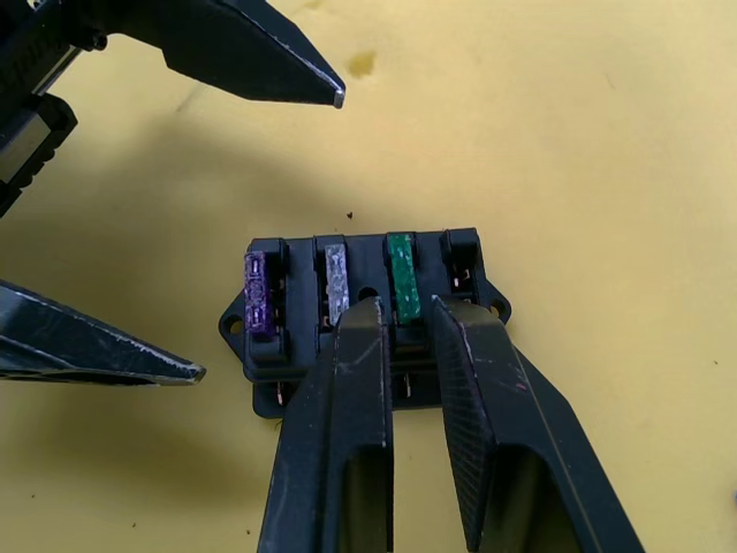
The camera depth at the point at (320, 259) is 12 cm.
Of the two, the point at (210, 195) and the point at (511, 366), the one nearest the camera is the point at (511, 366).
The point at (210, 195) and the point at (320, 259) sit about 5 cm from each other.
Measured from the camera, the point at (388, 241) is 12 cm away.
